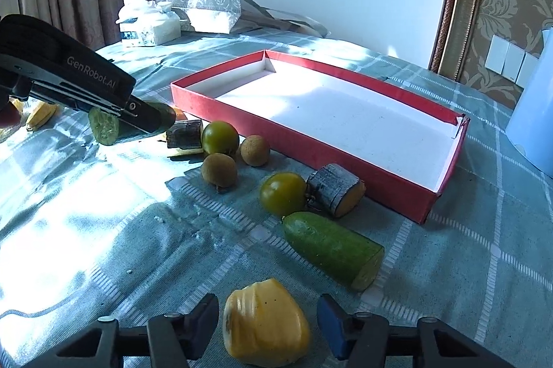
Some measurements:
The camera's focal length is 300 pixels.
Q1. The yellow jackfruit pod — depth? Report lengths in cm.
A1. 14.1 cm.

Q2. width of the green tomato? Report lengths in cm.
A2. 3.4 cm.

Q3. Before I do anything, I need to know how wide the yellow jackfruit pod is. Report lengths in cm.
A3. 4.3 cm.

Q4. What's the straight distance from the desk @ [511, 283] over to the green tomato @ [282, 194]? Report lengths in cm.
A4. 20.8 cm.

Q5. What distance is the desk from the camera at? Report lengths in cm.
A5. 18.9 cm.

